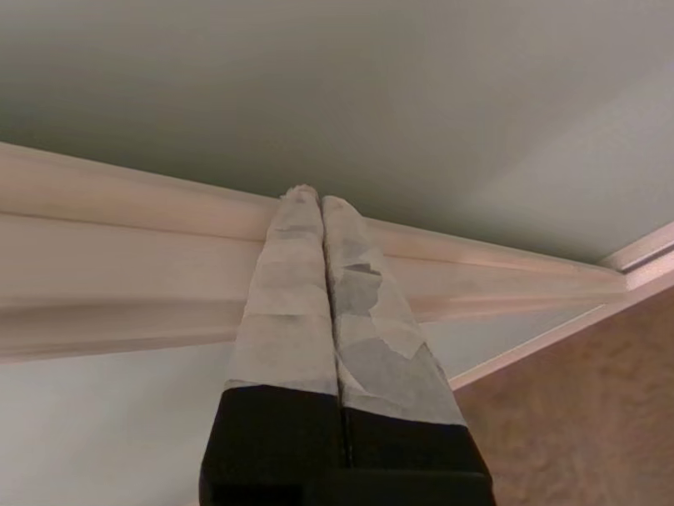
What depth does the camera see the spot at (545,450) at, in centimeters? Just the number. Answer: 72.9
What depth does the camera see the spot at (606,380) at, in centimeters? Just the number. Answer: 70.2
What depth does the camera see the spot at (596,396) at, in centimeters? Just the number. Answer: 70.6
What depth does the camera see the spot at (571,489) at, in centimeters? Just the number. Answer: 71.3
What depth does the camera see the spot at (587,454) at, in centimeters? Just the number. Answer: 70.7
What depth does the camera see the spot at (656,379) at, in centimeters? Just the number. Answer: 67.9
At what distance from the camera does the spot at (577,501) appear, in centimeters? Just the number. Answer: 70.8
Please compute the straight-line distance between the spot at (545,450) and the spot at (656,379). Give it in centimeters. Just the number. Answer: 15.7
